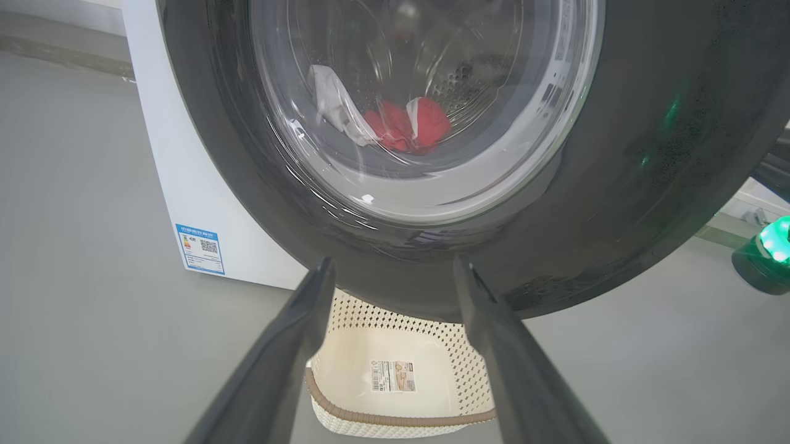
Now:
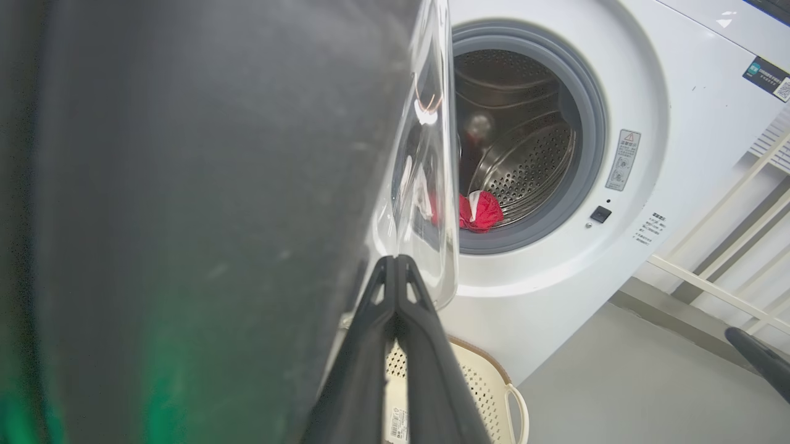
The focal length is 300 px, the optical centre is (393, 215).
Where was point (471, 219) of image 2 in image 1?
[413, 136]
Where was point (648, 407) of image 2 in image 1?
[615, 286]
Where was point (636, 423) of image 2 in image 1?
[606, 303]
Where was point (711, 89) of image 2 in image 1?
out of view
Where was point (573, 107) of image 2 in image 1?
out of view
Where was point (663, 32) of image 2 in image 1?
out of view
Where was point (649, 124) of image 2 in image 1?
out of view
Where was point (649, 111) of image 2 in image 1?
out of view
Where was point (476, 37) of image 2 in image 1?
out of view
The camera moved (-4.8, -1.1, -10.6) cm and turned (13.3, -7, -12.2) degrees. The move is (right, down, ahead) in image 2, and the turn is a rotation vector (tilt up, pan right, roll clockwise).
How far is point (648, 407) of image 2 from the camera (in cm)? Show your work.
Match in image 1: (615, 286)
Lens distortion: too large to triangulate
Depth ≈ 78.8 cm
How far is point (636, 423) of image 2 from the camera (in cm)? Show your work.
Match in image 1: (606, 303)
Lens distortion: too large to triangulate
Depth ≈ 72.7 cm
